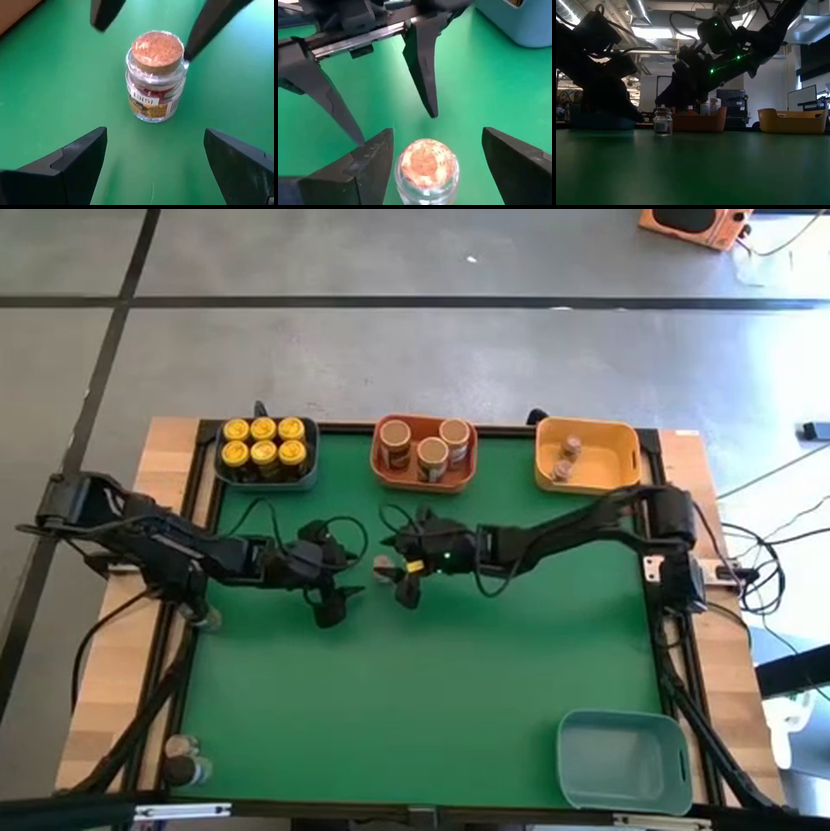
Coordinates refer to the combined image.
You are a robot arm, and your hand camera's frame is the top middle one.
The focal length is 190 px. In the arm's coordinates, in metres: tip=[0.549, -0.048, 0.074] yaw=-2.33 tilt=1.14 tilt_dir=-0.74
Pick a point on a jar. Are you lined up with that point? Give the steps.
Jar: pixel (426, 171)
Spot straight below the gripper: (436, 143)
Offset right in the image ≈ -0.005 m
Offset up in the image ≈ -0.016 m
Image right, in the arm's axes = (cos(yaw), sin(yaw)) = (cos(-2.33), sin(-2.33)) = (-0.688, -0.725)
Image up, in the arm's axes = (-sin(yaw), cos(yaw)) = (0.725, -0.688)
Move = offset right × image right + offset up × image up = -0.005 × (-0.688, -0.725) + (-0.016) × (0.725, -0.688) = (-0.008, 0.015) m
Target = tip + move = (0.549, -0.048) + (-0.008, 0.015) = (0.541, -0.033) m
Distance to move = √((-0.008)² + 0.015²) = 0.017 m
Lined up (within 0.02 m)? 0.017 < 0.02, so yes
